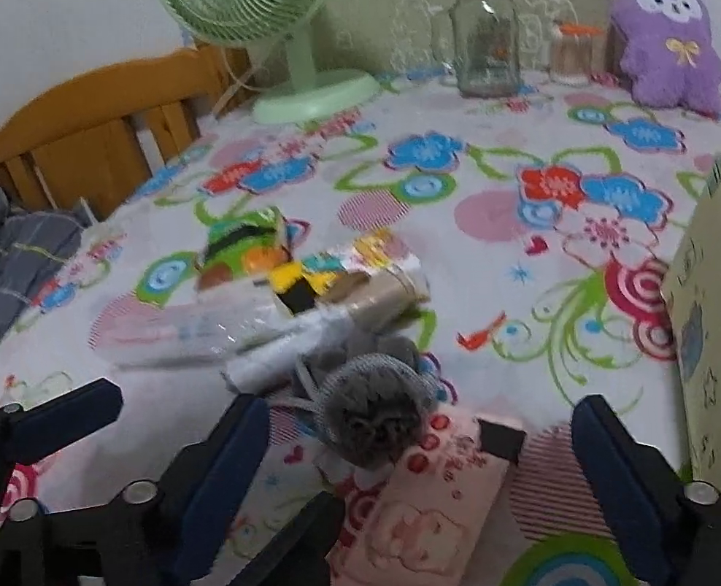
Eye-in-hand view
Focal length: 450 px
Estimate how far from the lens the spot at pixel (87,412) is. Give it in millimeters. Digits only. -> 145
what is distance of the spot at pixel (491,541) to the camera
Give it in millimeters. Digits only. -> 139
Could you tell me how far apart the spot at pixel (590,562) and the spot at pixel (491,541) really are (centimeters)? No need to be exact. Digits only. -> 4
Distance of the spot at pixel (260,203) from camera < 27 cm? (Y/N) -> N
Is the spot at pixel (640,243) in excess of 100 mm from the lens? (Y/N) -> Y
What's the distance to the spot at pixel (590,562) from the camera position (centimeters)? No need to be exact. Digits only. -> 12
